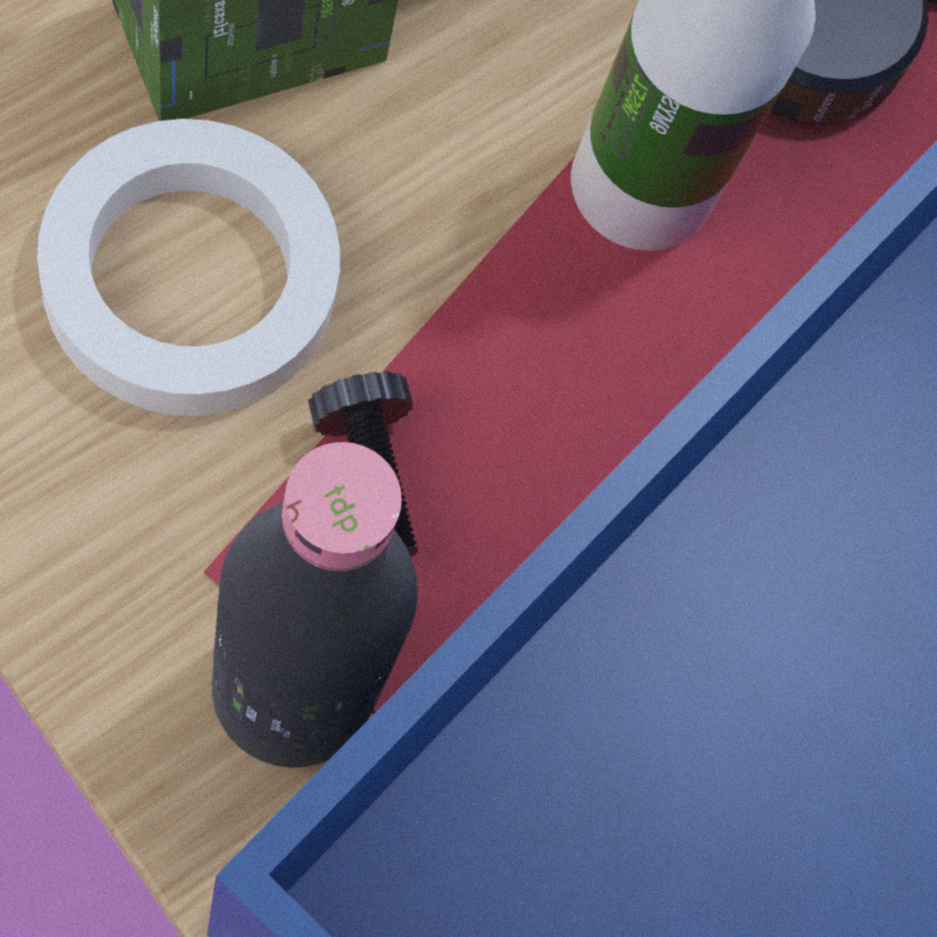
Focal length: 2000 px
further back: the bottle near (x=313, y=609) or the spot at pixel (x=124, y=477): The spot at pixel (x=124, y=477).
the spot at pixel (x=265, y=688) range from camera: 614 millimetres.
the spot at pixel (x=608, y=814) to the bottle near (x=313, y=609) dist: 212 millimetres.
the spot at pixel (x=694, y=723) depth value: 748 millimetres.
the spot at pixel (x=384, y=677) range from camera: 635 millimetres.
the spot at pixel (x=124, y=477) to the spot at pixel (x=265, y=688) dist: 167 millimetres.
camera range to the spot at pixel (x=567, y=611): 755 millimetres.
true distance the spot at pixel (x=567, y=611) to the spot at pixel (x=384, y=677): 136 millimetres.
